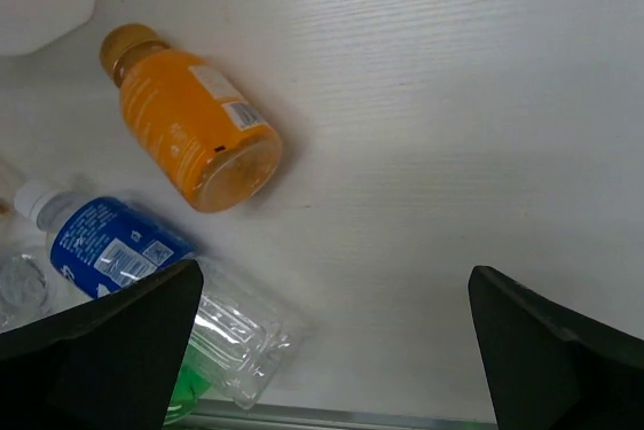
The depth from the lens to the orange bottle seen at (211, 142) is 23 cm.
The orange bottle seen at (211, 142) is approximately 6 cm in width.
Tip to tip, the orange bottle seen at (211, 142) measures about 12 cm.
